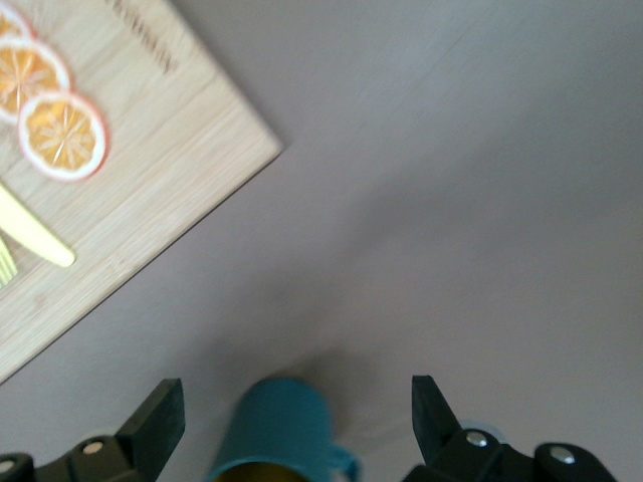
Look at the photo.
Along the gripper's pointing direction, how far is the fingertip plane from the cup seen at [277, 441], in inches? Along the tool axis, the cup seen at [277, 441] sits beyond the tool tip by 2.3 in.
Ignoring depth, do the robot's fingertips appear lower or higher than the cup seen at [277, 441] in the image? The robot's fingertips are higher in the image.
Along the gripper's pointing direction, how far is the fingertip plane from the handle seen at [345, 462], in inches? Along the tool axis, the handle seen at [345, 462] sits beyond the tool tip by 4.7 in.
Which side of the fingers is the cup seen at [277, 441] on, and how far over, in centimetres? Measured left/right from the fingertips, the cup seen at [277, 441] sits 1.6 cm left.
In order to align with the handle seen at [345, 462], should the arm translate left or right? To center on the handle seen at [345, 462], the arm must translate right.
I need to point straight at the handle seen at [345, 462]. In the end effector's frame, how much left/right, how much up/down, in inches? To center the handle seen at [345, 462] on the tool axis, the gripper moves 1.1 in right and 4.9 in down.
